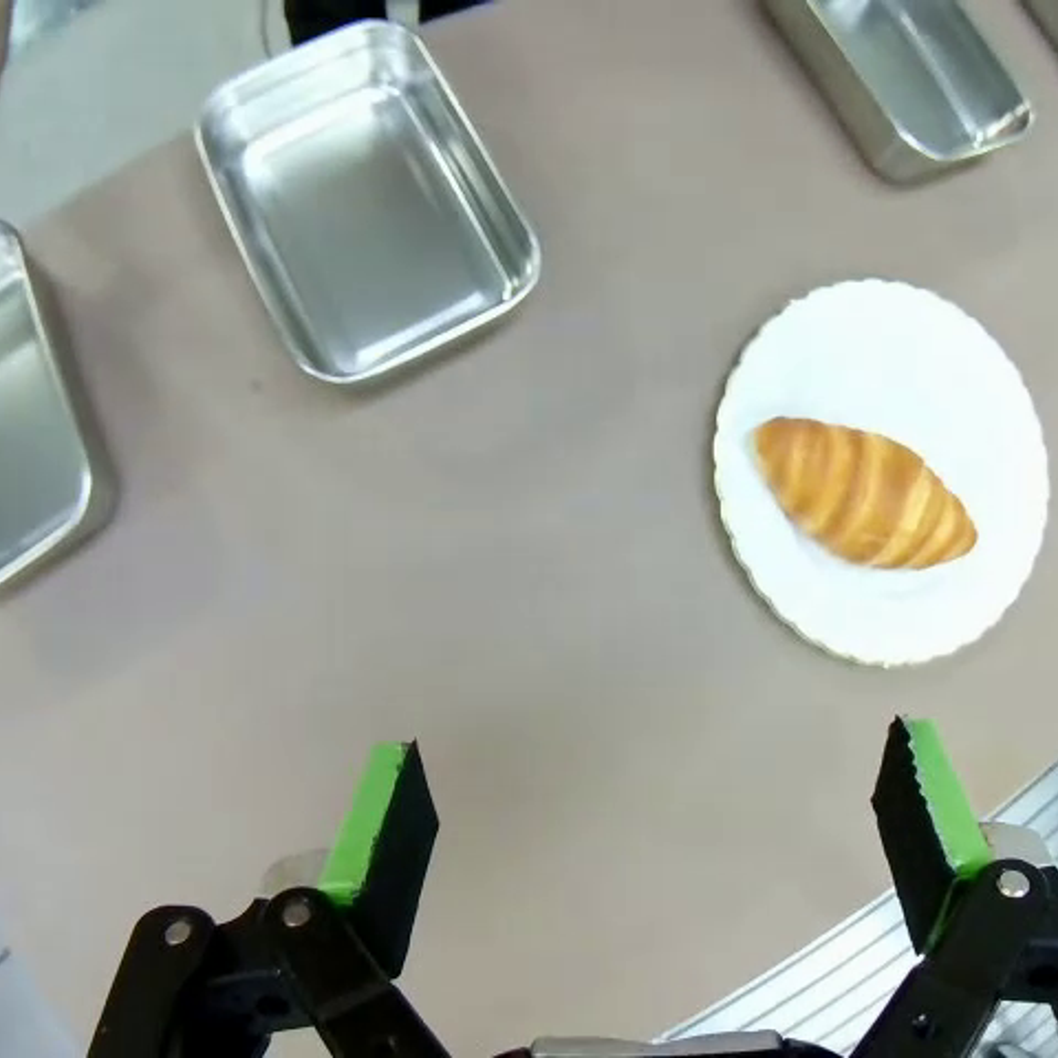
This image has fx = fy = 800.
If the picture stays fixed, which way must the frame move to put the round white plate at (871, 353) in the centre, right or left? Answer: right
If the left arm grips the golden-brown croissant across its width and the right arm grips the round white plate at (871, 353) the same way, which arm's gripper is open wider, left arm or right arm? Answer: right arm
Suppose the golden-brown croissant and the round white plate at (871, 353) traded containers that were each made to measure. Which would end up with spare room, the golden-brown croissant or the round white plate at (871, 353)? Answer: the golden-brown croissant
